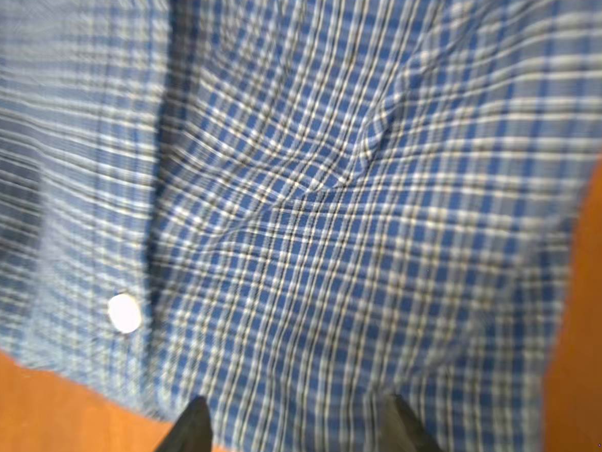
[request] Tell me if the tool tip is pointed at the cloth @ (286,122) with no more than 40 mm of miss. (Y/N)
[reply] N
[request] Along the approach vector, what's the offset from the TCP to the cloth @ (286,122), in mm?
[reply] 64 mm
